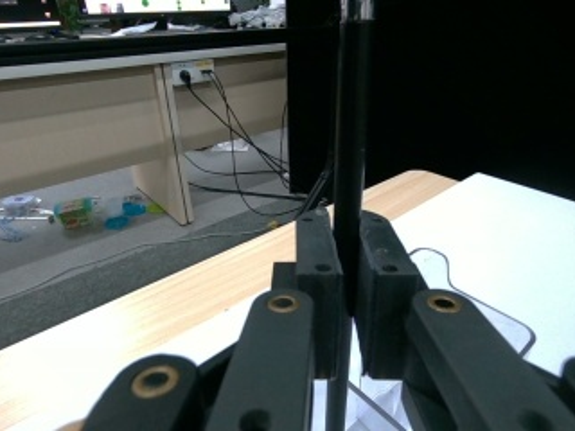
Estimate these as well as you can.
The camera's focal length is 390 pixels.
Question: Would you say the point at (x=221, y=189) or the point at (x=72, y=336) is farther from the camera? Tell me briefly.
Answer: The point at (x=221, y=189), I'd say.

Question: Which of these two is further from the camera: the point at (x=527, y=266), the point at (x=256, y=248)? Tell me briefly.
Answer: The point at (x=256, y=248).

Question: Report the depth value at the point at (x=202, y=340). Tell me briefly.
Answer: Its depth is about 27.8 cm.

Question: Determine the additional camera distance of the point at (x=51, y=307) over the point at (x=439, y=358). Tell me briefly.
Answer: It's 126.2 cm deeper.

